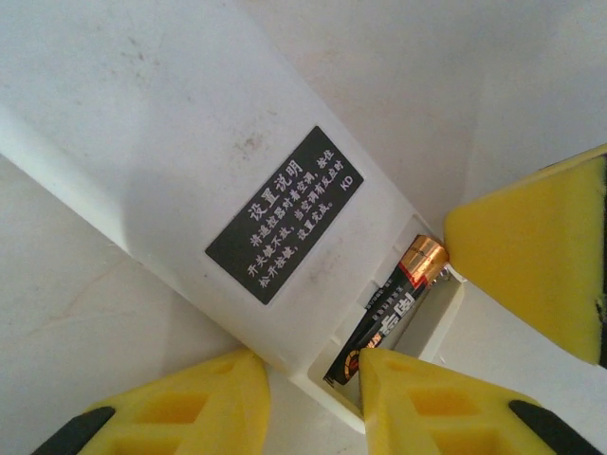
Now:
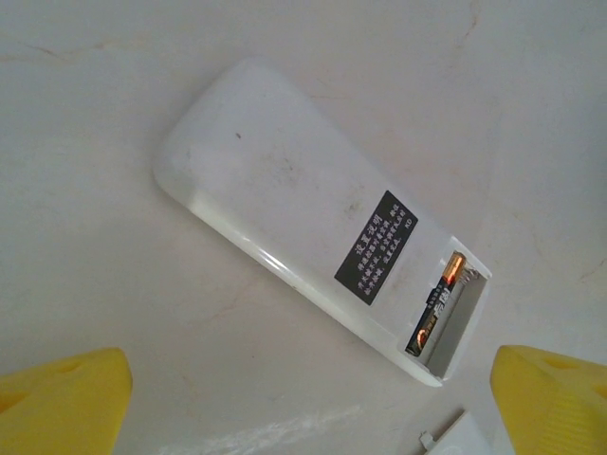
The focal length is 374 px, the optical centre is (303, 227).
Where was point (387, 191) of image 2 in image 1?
[316, 128]
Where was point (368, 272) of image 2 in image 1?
[268, 251]
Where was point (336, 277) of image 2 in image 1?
[208, 251]
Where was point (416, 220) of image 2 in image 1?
[361, 180]
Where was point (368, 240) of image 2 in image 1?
[274, 199]
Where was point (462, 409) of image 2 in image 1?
hidden
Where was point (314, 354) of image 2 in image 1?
hidden
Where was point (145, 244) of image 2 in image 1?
out of view
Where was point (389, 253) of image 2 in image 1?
[309, 225]
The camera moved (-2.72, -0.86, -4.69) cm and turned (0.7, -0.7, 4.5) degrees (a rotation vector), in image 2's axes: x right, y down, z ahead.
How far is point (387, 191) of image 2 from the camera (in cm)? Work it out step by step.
In image 1: (316, 128)
Lens distortion: small
Corrected for the turn = (316, 128) rotated by (-0.7, 0.7, -4.5) degrees = (313, 132)
Parallax in x = 313 - 387 = -74 px
Pixels from centre = 313 - 303 = 10 px
Depth = (focal length * move right - pixels from centre * move ahead) / parallax = (374 * (-2.72) - 10 * (-4.69)) / (-74) = (-1017.28 - (-46.9)) / (-74) = -970.38 / (-74) = 13.1 cm
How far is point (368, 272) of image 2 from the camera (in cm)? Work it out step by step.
In image 1: (268, 251)
Lens distortion: small
Corrected for the turn = (268, 251) rotated by (-0.7, 0.7, -4.5) degrees = (275, 258)
Parallax in x = 275 - 368 = -93 px
Pixels from centre = 275 - 303 = -28 px
Depth = (focal length * move right - pixels from centre * move ahead) / parallax = (374 * (-2.72) - (-28) * (-4.69)) / (-93) = (-1017.28 - 131.32) / (-93) = -1148.6 / (-93) = 12.4 cm
